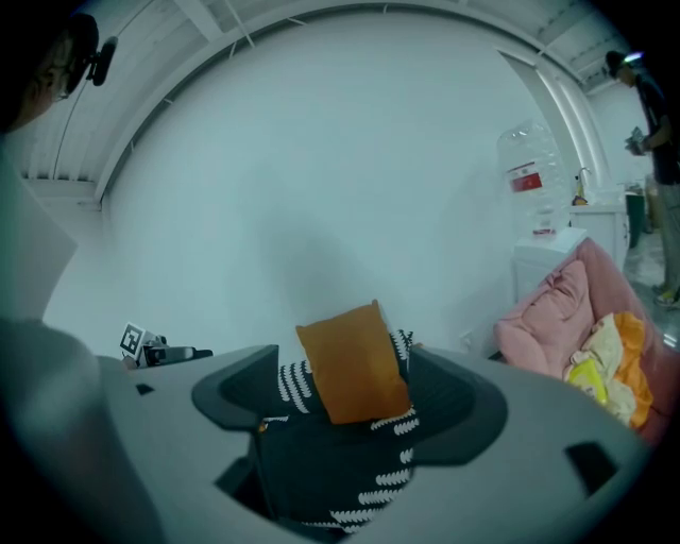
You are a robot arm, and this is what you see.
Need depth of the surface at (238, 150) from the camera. 58.8 cm
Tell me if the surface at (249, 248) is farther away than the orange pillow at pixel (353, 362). yep
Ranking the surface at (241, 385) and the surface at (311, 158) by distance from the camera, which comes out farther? the surface at (311, 158)
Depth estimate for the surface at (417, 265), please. 65.4 cm
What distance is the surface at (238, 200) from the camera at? 63.6 cm
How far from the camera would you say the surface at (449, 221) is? 60.9 cm
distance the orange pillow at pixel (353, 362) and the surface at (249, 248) 66.5 cm
